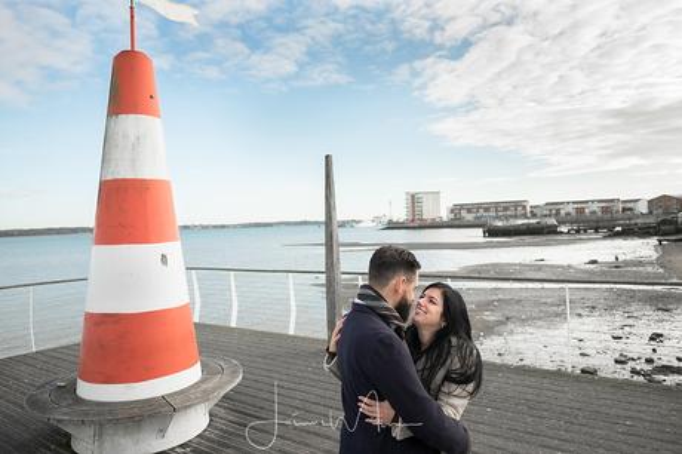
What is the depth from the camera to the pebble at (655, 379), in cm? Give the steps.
Edges: (644, 378), (666, 380)
Actual size across the line of sight ≈ 28.8 cm
Size in pixels = sqrt((666 - 644)^2 + (380 - 378)^2) = 22 px
Focal length ≈ 450 px
Distance = focal length * actual size / size in pixels = 450 * 28.8 / 22 = 589.1 cm
